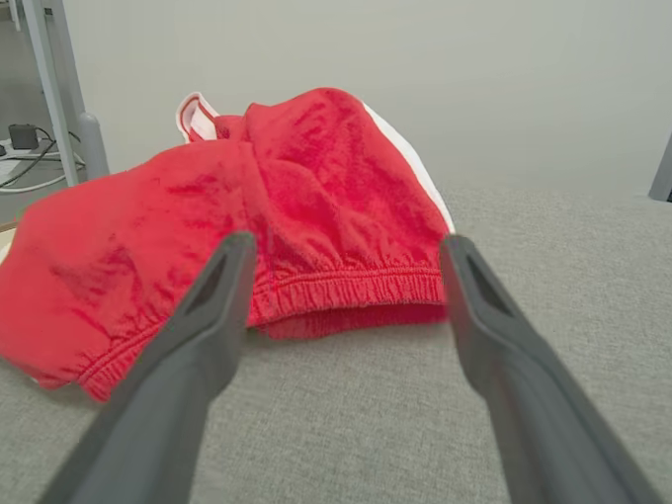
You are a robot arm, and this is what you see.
Would you say the point at (x=571, y=402) or the point at (x=479, y=415) is farther from the camera? Answer: The point at (x=479, y=415)
Is it the point at (x=501, y=318) or the point at (x=542, y=219) that's closer to the camera? Answer: The point at (x=501, y=318)
camera to the point at (x=7, y=81) longer than camera to the point at (x=240, y=38)? Answer: Yes
What's the z-distance of the point at (x=474, y=127) from the camera in inches? Answer: About 27.8 inches
